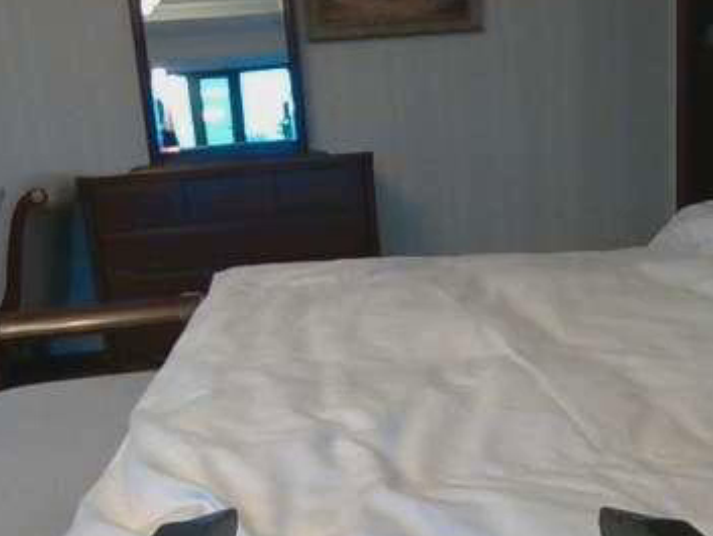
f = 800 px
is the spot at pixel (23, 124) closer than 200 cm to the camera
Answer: No.
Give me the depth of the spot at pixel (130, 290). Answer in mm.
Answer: 3216 mm.
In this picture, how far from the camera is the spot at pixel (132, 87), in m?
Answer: 3.587 m.
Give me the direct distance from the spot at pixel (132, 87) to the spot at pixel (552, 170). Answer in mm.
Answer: 1963 mm.
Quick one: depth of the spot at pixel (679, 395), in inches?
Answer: 28.2 in.
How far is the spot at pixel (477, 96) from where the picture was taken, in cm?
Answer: 378.1 cm.
